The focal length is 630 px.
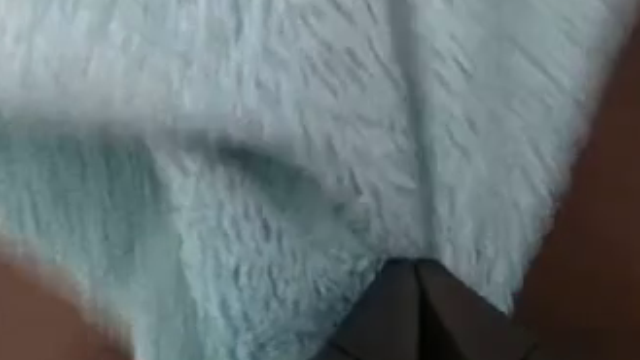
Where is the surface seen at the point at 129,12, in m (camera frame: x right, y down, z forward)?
(-0.031, -0.027, 0.105)

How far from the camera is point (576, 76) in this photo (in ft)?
0.35

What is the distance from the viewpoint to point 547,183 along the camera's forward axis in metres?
0.10

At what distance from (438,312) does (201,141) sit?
48mm

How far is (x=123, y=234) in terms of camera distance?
0.11 metres

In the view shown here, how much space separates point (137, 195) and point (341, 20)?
0.04m

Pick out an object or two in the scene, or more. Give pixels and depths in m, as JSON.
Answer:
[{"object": "towel", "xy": [312, 82], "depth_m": 0.106}]

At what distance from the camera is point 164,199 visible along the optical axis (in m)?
0.11

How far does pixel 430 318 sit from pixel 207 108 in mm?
49

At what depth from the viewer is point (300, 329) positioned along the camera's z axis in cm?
10.8

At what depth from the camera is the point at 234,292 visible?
10.8 centimetres

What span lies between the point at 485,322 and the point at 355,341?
0.02 m

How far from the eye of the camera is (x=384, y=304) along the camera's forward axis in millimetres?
86

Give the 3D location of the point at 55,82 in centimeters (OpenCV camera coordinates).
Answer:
(-4.2, -1.6, 10.4)

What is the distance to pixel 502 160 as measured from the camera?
4.16 inches
